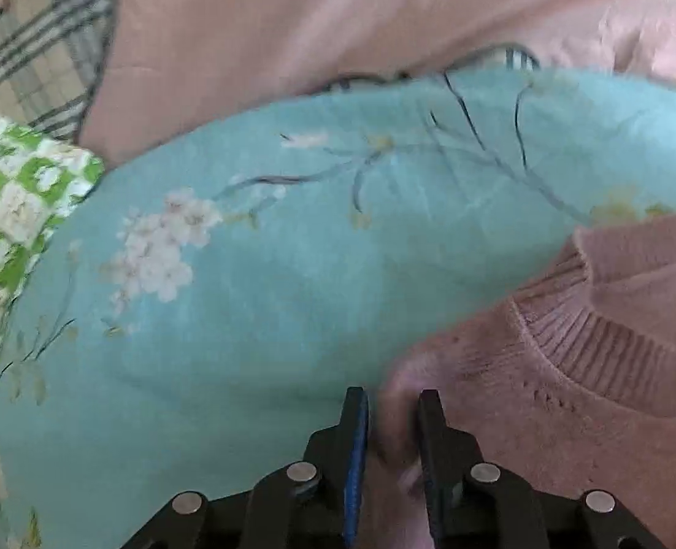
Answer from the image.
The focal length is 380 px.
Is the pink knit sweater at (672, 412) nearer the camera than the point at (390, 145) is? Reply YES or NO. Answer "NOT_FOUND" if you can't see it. YES
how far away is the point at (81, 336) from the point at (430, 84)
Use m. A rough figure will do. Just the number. 0.27
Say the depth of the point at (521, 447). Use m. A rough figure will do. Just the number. 0.11
